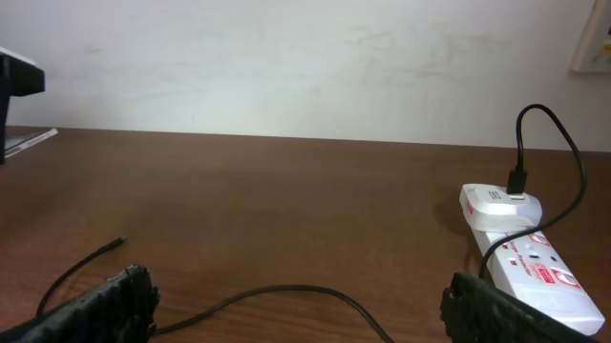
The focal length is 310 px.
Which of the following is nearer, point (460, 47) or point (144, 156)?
point (460, 47)

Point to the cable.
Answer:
(287, 287)

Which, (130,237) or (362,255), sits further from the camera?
(130,237)

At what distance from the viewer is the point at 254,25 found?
0.55 metres

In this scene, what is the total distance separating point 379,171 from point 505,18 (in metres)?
0.30

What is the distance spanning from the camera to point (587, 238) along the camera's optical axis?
35.5 cm

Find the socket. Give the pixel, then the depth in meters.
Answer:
(535, 272), 0.280 meters

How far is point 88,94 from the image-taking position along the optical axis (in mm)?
670

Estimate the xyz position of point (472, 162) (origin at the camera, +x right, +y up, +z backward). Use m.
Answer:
(0.288, 0.014, -0.525)

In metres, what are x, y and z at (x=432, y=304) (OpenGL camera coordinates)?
(0.120, -0.124, -0.285)

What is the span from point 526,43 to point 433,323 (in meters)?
0.47

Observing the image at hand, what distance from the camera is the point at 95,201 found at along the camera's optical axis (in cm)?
44.9

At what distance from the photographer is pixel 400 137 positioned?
1.952ft

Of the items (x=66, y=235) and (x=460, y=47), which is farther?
(x=460, y=47)

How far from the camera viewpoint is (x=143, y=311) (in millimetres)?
89

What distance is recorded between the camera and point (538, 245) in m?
0.31

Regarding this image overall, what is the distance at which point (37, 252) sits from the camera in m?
0.36

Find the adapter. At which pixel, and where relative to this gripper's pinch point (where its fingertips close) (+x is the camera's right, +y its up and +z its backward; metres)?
[498,202], offset (0.205, 0.001, -0.227)

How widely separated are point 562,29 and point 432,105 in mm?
208

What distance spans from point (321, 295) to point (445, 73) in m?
0.43
